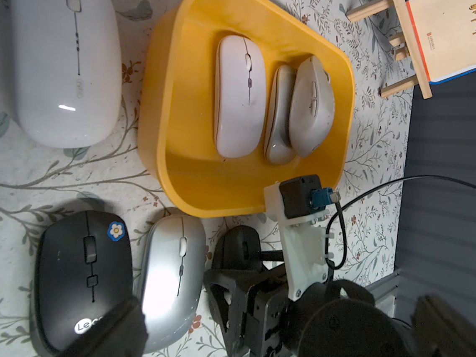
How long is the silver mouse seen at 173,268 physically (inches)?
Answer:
4.2 in
